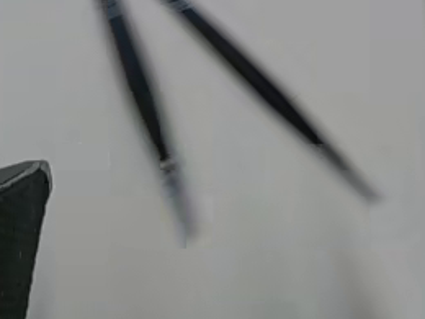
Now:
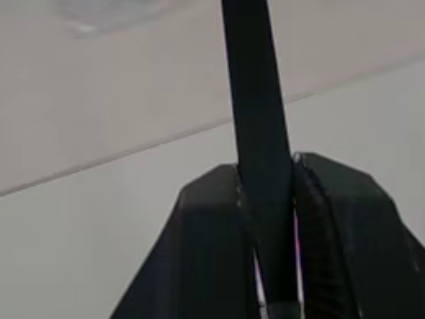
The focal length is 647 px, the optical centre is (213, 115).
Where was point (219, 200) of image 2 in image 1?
on the gripper
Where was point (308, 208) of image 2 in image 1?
on the gripper
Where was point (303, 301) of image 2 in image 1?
on the gripper
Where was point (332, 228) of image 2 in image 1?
on the gripper
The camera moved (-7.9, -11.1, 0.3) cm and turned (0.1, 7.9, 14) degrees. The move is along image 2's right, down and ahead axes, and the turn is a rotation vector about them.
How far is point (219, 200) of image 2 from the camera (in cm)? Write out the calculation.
In image 1: it moves with the camera, so can't triangulate
Estimated depth ≈ 7.9 cm
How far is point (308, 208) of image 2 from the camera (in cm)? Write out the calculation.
In image 1: it moves with the camera, so can't triangulate
Estimated depth ≈ 8.3 cm
